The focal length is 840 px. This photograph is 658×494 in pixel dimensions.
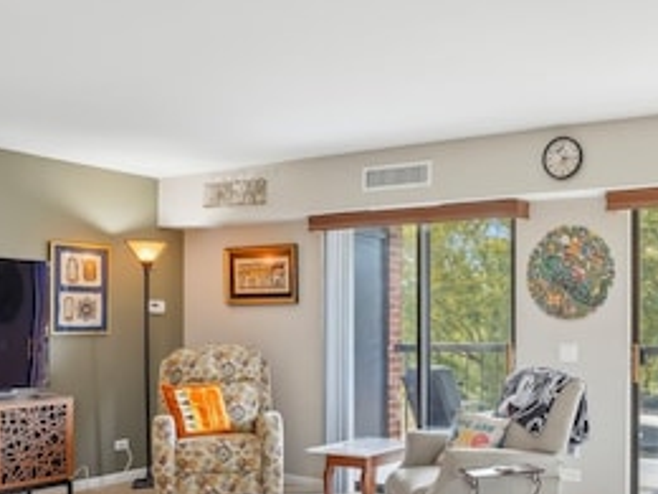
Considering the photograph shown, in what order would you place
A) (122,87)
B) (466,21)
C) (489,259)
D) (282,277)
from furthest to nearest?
(282,277), (489,259), (122,87), (466,21)

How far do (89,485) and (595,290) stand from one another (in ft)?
12.6

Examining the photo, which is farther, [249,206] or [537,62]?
[249,206]

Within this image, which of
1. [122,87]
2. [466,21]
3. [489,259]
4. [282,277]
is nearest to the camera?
[466,21]

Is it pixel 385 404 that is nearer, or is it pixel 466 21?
pixel 466 21

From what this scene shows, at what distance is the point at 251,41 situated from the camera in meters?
3.70

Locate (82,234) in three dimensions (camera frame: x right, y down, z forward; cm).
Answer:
(-168, -6, 645)

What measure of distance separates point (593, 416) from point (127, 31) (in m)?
3.15

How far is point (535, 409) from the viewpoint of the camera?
409cm

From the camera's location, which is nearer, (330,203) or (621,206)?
(621,206)

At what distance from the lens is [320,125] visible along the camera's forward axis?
16.7ft

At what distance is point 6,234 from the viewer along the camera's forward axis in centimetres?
605

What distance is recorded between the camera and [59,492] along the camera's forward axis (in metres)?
6.05

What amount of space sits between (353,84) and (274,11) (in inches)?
36.8

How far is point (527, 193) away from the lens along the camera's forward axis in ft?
16.3

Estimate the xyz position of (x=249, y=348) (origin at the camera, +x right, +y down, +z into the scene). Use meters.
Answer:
(-0.54, 0.73, 6.19)

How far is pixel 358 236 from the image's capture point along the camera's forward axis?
6107 mm

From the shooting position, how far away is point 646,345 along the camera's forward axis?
15.2ft

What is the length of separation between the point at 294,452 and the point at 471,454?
8.87 ft

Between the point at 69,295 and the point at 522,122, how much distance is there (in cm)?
340

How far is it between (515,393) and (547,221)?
1.25m

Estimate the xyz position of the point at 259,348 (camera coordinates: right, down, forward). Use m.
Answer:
(-0.50, 0.77, 6.51)

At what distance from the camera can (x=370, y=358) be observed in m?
6.06
